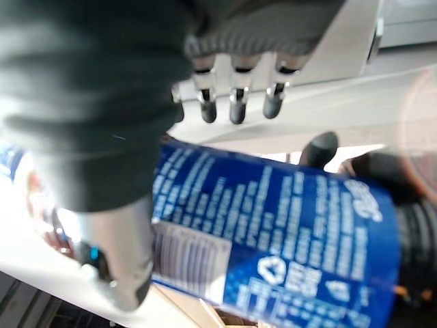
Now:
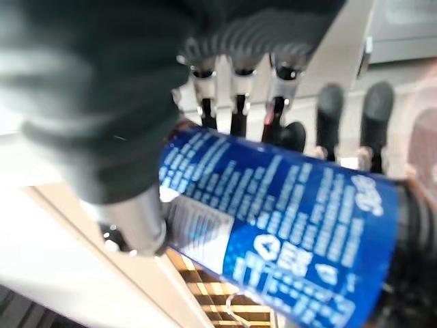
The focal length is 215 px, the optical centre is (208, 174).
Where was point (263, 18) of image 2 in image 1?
on the gripper
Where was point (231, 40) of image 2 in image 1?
on the gripper
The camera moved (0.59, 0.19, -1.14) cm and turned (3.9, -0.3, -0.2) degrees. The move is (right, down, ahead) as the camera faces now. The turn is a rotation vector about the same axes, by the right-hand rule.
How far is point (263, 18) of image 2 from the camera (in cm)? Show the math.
In image 1: it moves with the camera, so can't triangulate
Depth ≈ 6.1 cm
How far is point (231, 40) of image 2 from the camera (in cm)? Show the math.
In image 1: it moves with the camera, so can't triangulate
Depth ≈ 6.5 cm
